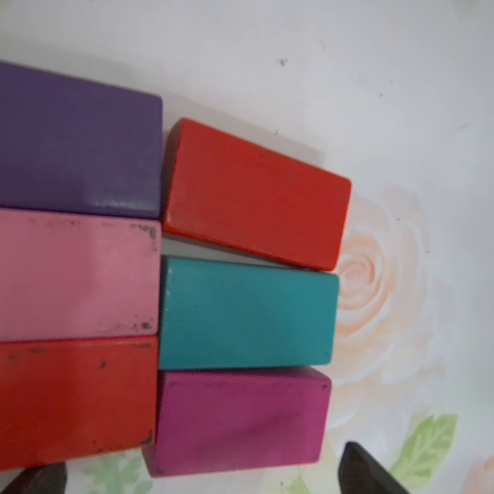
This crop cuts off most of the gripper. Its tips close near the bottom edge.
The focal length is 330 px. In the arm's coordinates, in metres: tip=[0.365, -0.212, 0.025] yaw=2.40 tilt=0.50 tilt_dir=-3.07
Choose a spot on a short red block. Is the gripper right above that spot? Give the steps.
Short red block: at (255, 196)
Where the gripper would land: (202, 457)
Error right in the picture: about 0.018 m
Error up in the picture: about 0.072 m
Picture right, in the arm's axes = (cos(yaw), sin(yaw)) = (cos(2.40), sin(2.40)) = (-0.737, 0.675)
Picture up, in the arm's axes = (-sin(yaw), cos(yaw)) = (-0.675, -0.737)
Move = error right * picture right + error up * picture up = 0.018 * (-0.737, 0.675) + 0.072 * (-0.675, -0.737) = (-0.062, -0.041) m
New position = tip + move = (0.365, -0.212) + (-0.062, -0.041) = (0.303, -0.253) m
Length of the move = sqrt((-0.062)^2 + (-0.041)^2) = 0.074 m
Lined up (within 0.02 m)? 0.074 >= 0.02, so no
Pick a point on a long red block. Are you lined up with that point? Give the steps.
Long red block: at (10, 405)
Where the gripper would land: (202, 457)
Error right in the picture: about -0.048 m
Error up in the picture: about 0.025 m
Picture right, in the arm's axes = (cos(yaw), sin(yaw)) = (cos(2.40), sin(2.40)) = (-0.737, 0.675)
Picture up, in the arm's axes = (-sin(yaw), cos(yaw)) = (-0.675, -0.737)
Move = error right * picture right + error up * picture up = -0.048 * (-0.737, 0.675) + 0.025 * (-0.675, -0.737) = (0.019, -0.051) m
New position = tip + move = (0.365, -0.212) + (0.019, -0.051) = (0.384, -0.263) m
Length of the move = sqrt(0.019^2 + (-0.051)^2) = 0.054 m
Lined up (within 0.02 m)? 0.054 >= 0.02, so no
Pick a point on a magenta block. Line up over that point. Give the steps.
Magenta block: at (238, 423)
Where the gripper would land: (202, 457)
Error right in the picture: about 0.012 m
Error up in the picture: about 0.007 m
Picture right, in the arm's axes = (cos(yaw), sin(yaw)) = (cos(2.40), sin(2.40)) = (-0.737, 0.675)
Picture up, in the arm's axes = (-sin(yaw), cos(yaw)) = (-0.675, -0.737)
Move = error right * picture right + error up * picture up = 0.012 * (-0.737, 0.675) + 0.007 * (-0.675, -0.737) = (-0.014, 0.003) m
New position = tip + move = (0.365, -0.212) + (-0.014, 0.003) = (0.351, -0.209) m
Length of the move = sqrt((-0.014)^2 + 0.003^2) = 0.014 m
Lined up before moving (within 0.02 m)? 0.014 < 0.02, so yes
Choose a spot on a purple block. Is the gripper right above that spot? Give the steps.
Purple block: at (10, 129)
Where the gripper would land: (202, 457)
Error right in the picture: about -0.045 m
Error up in the picture: about 0.082 m
Picture right, in the arm's axes = (cos(yaw), sin(yaw)) = (cos(2.40), sin(2.40)) = (-0.737, 0.675)
Picture up, in the arm's axes = (-sin(yaw), cos(yaw)) = (-0.675, -0.737)
Move = error right * picture right + error up * picture up = -0.045 * (-0.737, 0.675) + 0.082 * (-0.675, -0.737) = (-0.022, -0.091) m
New position = tip + move = (0.365, -0.212) + (-0.022, -0.091) = (0.343, -0.303) m
Length of the move = sqrt((-0.022)^2 + (-0.091)^2) = 0.094 m
Lined up (within 0.02 m)? 0.094 >= 0.02, so no
